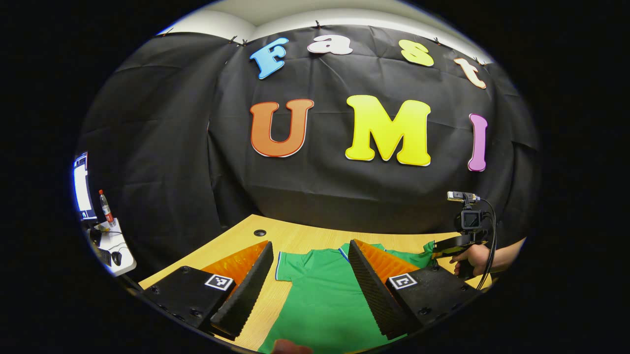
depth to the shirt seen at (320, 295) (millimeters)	285
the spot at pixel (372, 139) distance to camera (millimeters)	535
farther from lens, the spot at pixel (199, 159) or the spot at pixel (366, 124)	spot at pixel (199, 159)
